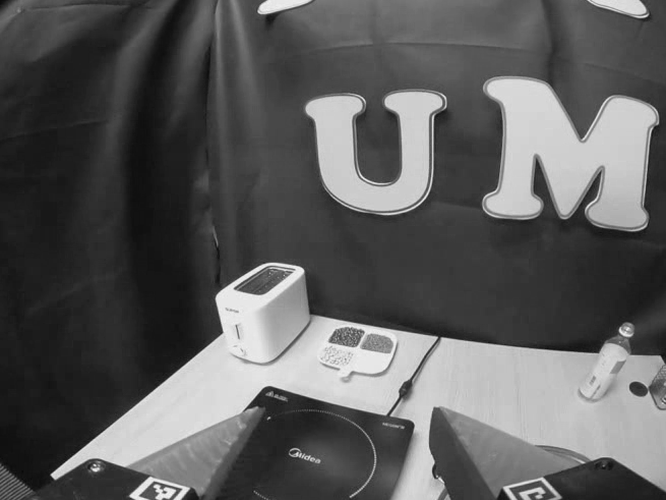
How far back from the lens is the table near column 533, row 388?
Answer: Around 50.2 cm.
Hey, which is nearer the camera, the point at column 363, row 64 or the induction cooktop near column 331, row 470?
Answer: The induction cooktop near column 331, row 470.
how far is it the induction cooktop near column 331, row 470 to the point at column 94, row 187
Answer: Around 77.5 cm.
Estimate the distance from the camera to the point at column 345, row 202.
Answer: Around 70.7 cm.
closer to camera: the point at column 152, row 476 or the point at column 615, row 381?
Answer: The point at column 152, row 476.
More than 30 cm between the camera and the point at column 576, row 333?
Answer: Yes.
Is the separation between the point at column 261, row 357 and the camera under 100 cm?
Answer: Yes.
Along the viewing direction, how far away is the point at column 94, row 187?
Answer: Around 58.2 cm.
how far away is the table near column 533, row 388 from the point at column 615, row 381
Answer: Around 23.6 cm.
